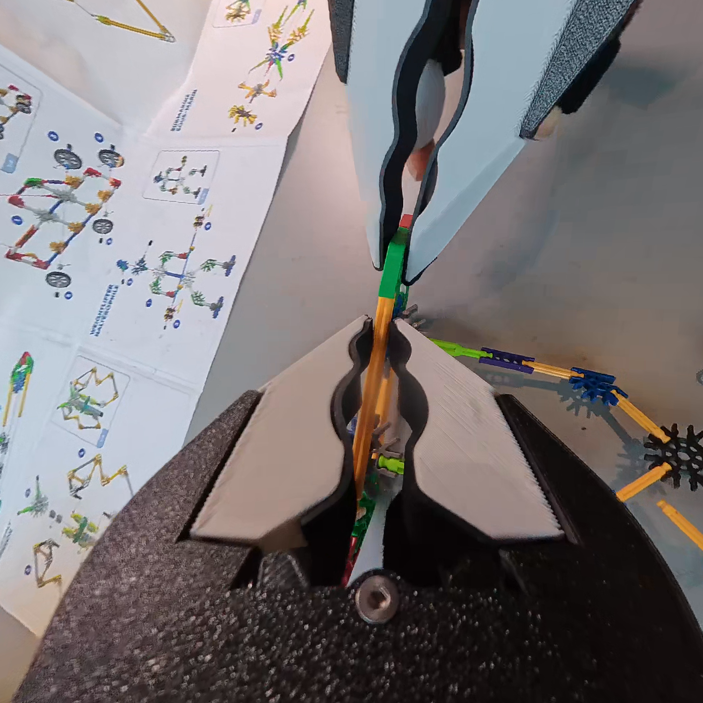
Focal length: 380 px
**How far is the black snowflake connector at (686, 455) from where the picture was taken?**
128 millimetres

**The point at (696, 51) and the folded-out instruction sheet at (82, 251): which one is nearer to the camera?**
the point at (696, 51)

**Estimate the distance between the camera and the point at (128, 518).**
69 millimetres

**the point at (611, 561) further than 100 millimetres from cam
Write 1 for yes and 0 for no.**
0

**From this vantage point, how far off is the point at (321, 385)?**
100 millimetres

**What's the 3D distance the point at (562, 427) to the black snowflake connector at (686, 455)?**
44 millimetres

